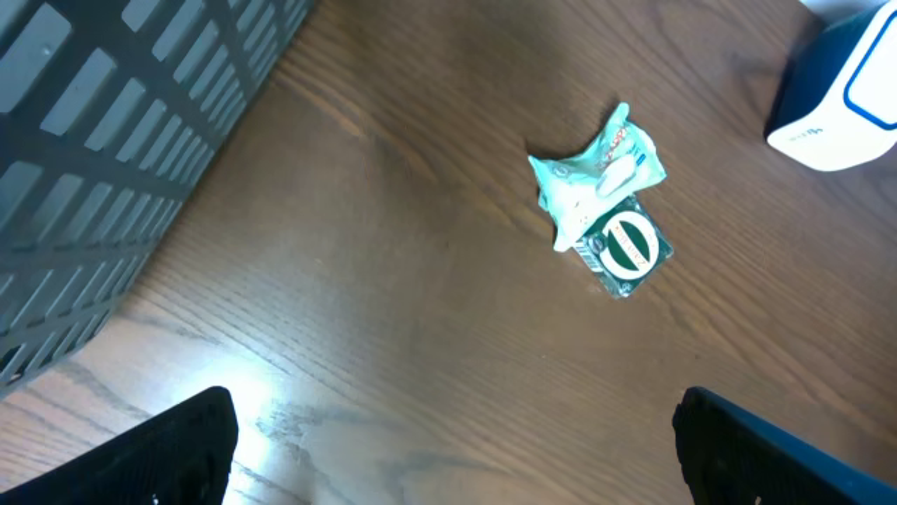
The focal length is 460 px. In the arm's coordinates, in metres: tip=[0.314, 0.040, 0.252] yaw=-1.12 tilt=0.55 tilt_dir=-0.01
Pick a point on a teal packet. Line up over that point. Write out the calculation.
Teal packet: pixel (624, 247)
Going straight down, the gripper lands at: (359, 307)
Error right in the picture ≈ 0.211 m
Error up in the picture ≈ 0.050 m
Picture right, in the arm's axes = (cos(yaw), sin(yaw)) = (cos(-1.12), sin(-1.12)) = (0.436, -0.900)
Picture up, in the arm's axes = (-sin(yaw), cos(yaw)) = (0.900, 0.436)
Move = error right · picture right + error up · picture up = 0.211 · (0.436, -0.900) + 0.050 · (0.900, 0.436) = (0.137, -0.168) m
Goal = tip + move = (0.314, 0.040) + (0.137, -0.168) = (0.451, -0.128) m
Length of the move = √(0.137² + (-0.168)²) = 0.217 m
Lined up before the move (within 0.02 m)? 0.217 ≥ 0.02, so no
